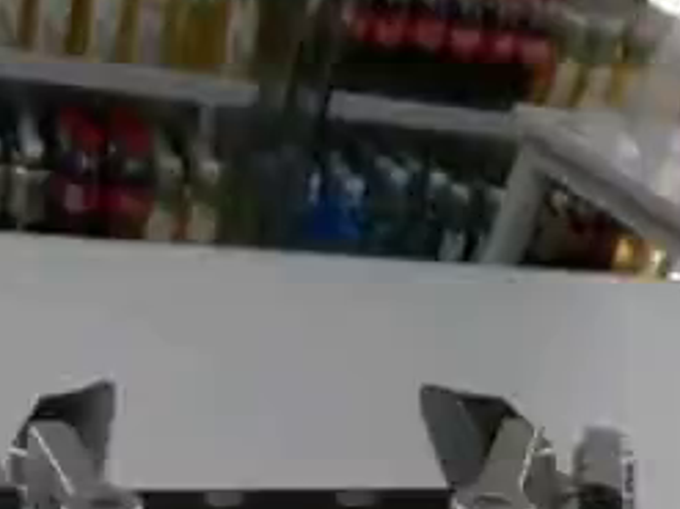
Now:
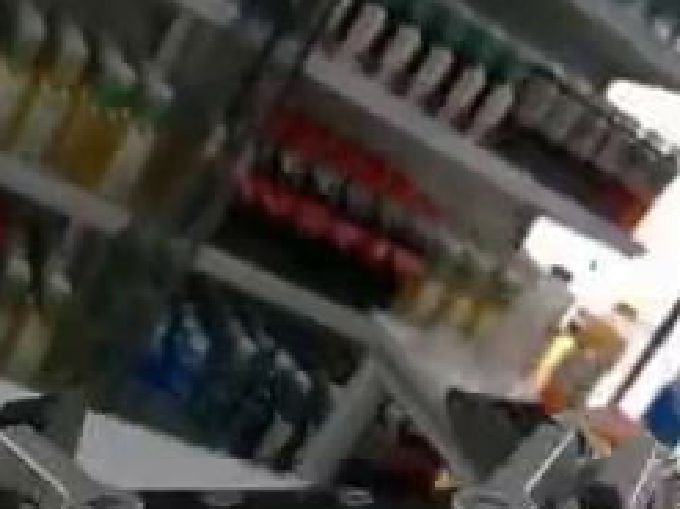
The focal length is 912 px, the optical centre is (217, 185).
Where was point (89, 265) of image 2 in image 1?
[231, 142]
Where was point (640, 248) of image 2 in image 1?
out of view
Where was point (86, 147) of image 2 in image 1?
[196, 34]
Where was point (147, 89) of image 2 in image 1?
out of view
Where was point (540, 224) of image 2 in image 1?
out of view
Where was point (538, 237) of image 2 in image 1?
out of view
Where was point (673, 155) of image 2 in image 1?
out of view
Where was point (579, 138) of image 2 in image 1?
out of view
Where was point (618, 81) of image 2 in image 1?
out of view
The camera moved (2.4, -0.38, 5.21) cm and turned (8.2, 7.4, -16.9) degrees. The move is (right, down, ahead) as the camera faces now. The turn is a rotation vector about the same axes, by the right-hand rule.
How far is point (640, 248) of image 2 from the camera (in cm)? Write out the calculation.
In image 1: out of view, so can't triangulate
Depth: about 178.5 cm
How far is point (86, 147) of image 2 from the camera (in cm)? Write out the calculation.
In image 1: (196, 34)
Lens distortion: small
Corrected for the turn = (196, 34) rotated by (-8.2, -7.4, 16.9) degrees = (106, 147)
Shift in x = 106 - 86 = 20 px
Pixels from centre = 106 - 217 = -111 px
Depth = (focal length * move right - pixels from centre * move ahead) / shift = (912 * 2.4 - (-111) * 5.21) / 20 = (2188.8 - (-578.31)) / 20 = 2767.11 / 20 = 138.4 cm
